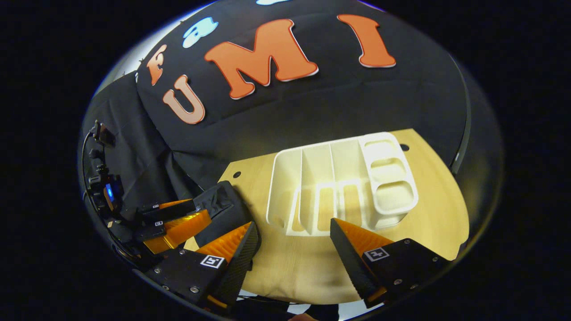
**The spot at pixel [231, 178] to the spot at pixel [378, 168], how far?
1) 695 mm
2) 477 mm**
1

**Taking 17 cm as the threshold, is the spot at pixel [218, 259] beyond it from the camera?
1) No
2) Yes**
1

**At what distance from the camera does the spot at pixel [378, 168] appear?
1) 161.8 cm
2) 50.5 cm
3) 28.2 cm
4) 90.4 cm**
3

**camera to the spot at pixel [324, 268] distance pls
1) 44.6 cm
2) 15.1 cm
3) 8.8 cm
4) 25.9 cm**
4

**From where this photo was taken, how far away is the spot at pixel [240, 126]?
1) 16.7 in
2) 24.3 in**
2

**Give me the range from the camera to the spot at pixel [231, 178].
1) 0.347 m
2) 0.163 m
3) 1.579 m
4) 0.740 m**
4

